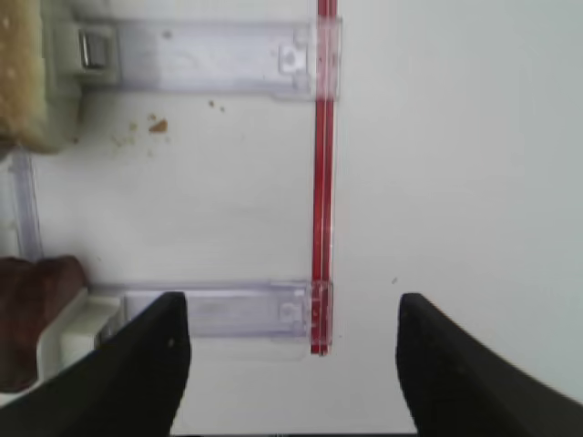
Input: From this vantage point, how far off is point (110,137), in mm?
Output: 241 mm
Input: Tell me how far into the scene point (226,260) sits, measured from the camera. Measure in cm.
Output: 25.9 cm
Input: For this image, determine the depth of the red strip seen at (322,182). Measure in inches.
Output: 9.9 in
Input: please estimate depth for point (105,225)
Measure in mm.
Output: 252 mm
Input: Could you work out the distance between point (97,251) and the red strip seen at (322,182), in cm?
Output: 13.5 cm
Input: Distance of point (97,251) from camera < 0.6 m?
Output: yes
